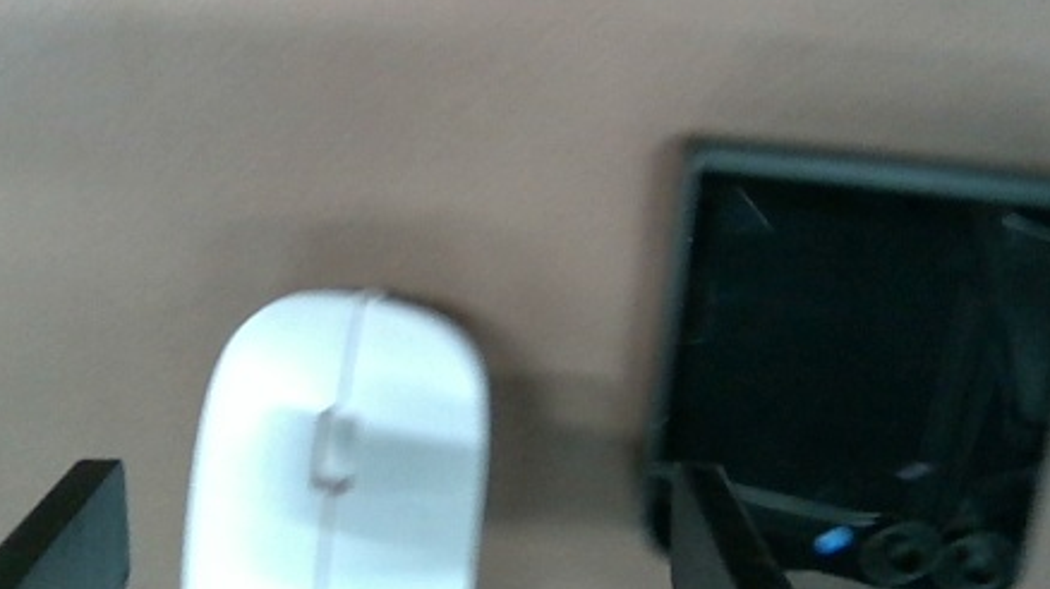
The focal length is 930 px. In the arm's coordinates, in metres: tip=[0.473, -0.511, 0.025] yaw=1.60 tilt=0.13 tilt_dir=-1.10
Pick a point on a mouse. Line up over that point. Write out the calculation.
Mouse: at (334, 508)
Spot straight below the gripper: (409, 488)
Error right in the picture ≈ -0.014 m
Error up in the picture ≈ -0.005 m
Picture right, in the arm's axes = (cos(yaw), sin(yaw)) = (cos(1.60), sin(1.60)) = (-0.029, 1.000)
Picture up, in the arm's axes = (-sin(yaw), cos(yaw)) = (-1.000, -0.029)
Move = error right · picture right + error up · picture up = -0.014 · (-0.029, 1.000) + (-0.005) · (-1.000, -0.029) = (0.005, -0.014) m
Goal = tip + move = (0.473, -0.511) + (0.005, -0.014) = (0.478, -0.525) m
Length of the move = √(0.005² + (-0.014)²) = 0.015 m
Lined up to begin with (within 0.02 m)? 0.015 < 0.02, so yes
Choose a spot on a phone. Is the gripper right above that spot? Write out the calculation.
Phone: at (864, 360)
Spot straight below the gripper: (409, 488)
Error right in the picture ≈ 0.083 m
Error up in the picture ≈ 0.025 m
Picture right, in the arm's axes = (cos(yaw), sin(yaw)) = (cos(1.60), sin(1.60)) = (-0.029, 1.000)
Picture up, in the arm's axes = (-sin(yaw), cos(yaw)) = (-1.000, -0.029)
Move = error right · picture right + error up · picture up = 0.083 · (-0.029, 1.000) + 0.025 · (-1.000, -0.029) = (-0.027, 0.082) m
Goal = tip + move = (0.473, -0.511) + (-0.027, 0.082) = (0.446, -0.429) m
Length of the move = √((-0.027)² + 0.082²) = 0.086 m
Lined up (within 0.02 m)? 0.086 ≥ 0.02, so no
